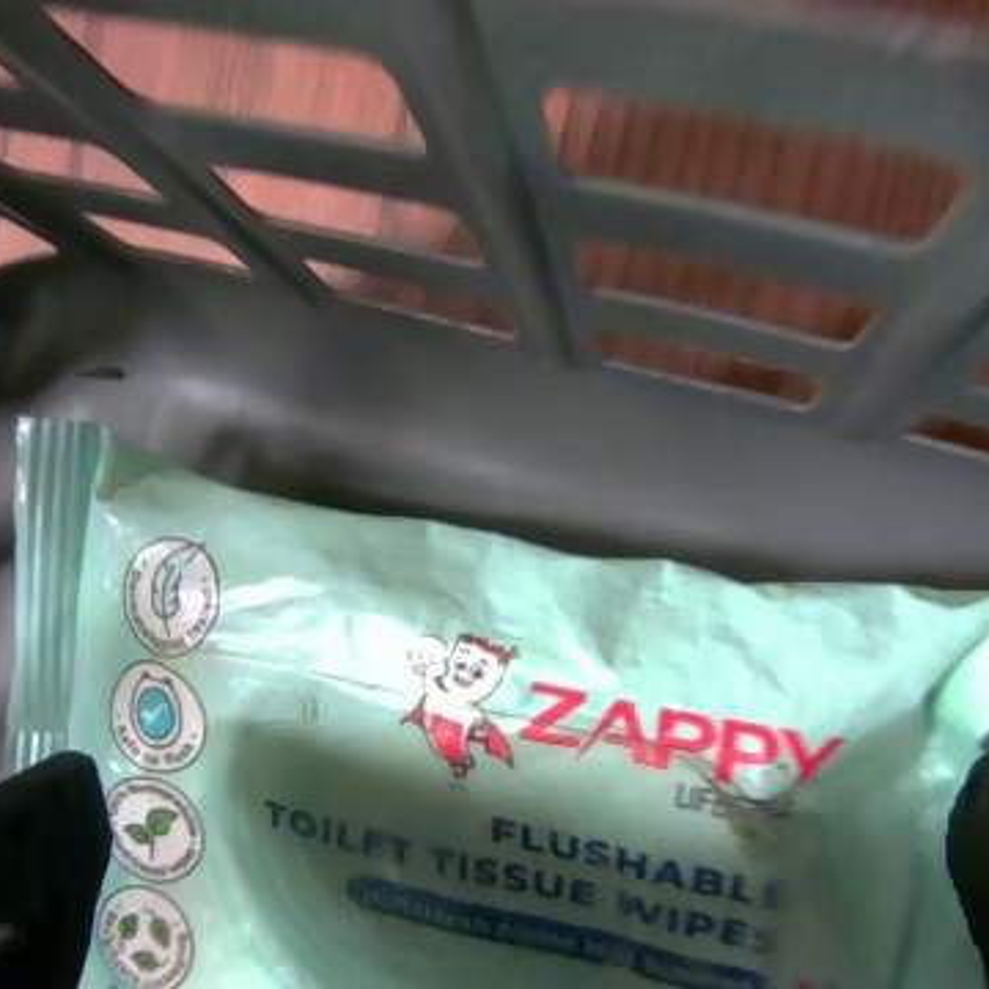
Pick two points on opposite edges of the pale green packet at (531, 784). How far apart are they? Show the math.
Actual span ≈ 11.8 cm
Opposite edges: (14, 691), (944, 859)
Apparent span = sqrt((944 - 14)^2 + (859 - 691)^2) = 945 px
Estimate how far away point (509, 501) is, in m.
0.129
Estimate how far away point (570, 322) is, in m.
0.100
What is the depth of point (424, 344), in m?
0.126
